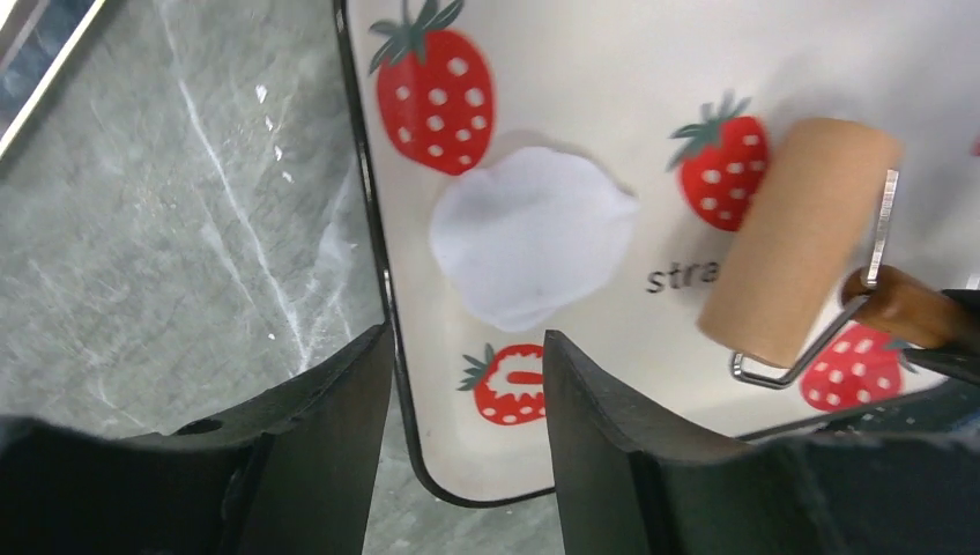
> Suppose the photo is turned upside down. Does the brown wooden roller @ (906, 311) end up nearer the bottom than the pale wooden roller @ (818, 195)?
No.
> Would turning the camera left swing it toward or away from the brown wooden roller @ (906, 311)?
Away from.
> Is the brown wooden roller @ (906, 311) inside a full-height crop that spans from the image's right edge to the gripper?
Yes.
